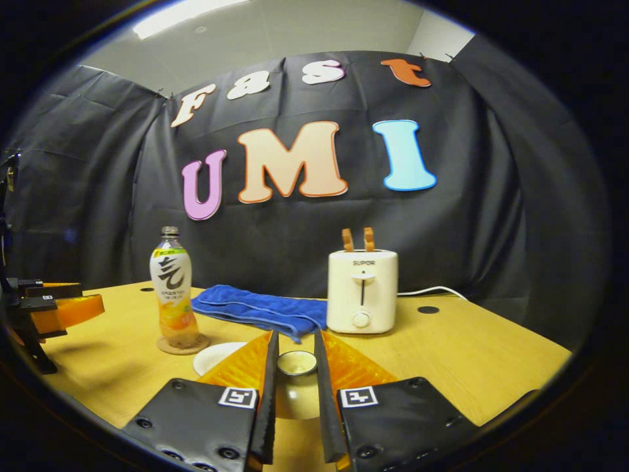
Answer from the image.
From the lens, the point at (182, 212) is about 0.82 m away.
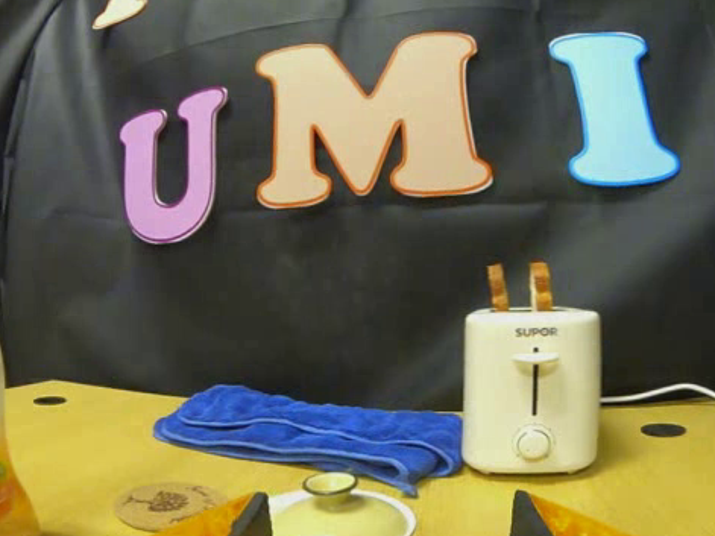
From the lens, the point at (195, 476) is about 0.42 m away.
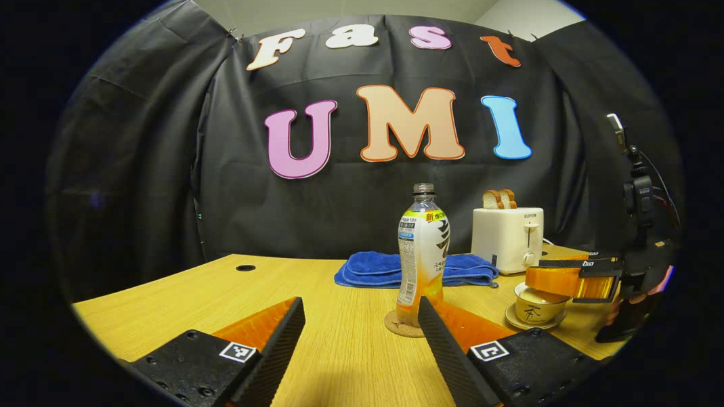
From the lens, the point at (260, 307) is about 0.31 m away.
